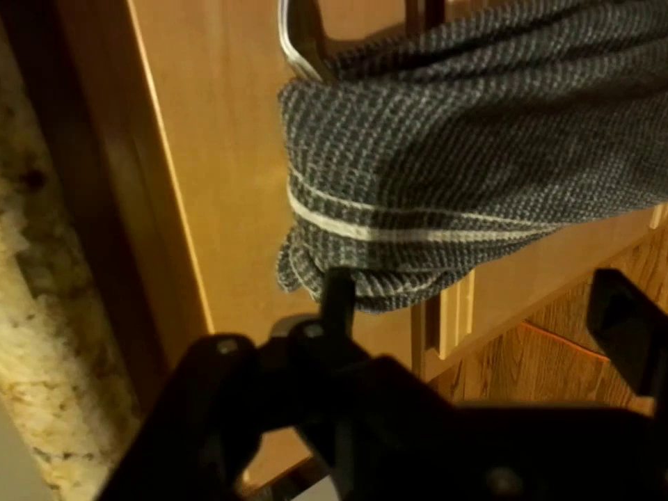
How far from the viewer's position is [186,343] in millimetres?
209

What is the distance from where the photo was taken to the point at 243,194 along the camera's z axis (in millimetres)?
195

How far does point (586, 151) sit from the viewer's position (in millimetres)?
206

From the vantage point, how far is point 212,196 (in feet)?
0.621

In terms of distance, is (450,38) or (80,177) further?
(450,38)

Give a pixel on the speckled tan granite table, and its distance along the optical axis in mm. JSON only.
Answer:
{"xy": [21, 279], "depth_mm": 145}

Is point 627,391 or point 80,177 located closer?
point 80,177

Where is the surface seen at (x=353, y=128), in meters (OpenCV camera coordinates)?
(0.006, -0.040, 0.168)

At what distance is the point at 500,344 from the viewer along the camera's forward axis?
1.335 m

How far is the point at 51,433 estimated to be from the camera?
6.52 inches

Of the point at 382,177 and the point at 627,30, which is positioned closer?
the point at 382,177

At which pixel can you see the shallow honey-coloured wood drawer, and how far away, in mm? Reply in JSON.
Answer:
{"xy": [230, 181], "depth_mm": 191}

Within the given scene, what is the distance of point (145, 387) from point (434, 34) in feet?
0.574

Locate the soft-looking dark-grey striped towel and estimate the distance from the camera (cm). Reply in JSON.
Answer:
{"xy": [459, 152], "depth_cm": 18.1}

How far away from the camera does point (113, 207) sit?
17.8 centimetres

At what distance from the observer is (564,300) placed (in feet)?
3.662

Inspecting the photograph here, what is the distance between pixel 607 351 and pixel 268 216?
0.129 metres

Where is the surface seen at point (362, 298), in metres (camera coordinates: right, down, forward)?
(0.012, 0.020, 0.210)

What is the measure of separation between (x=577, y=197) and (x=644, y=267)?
86.6 centimetres

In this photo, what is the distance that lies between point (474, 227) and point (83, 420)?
0.497 feet
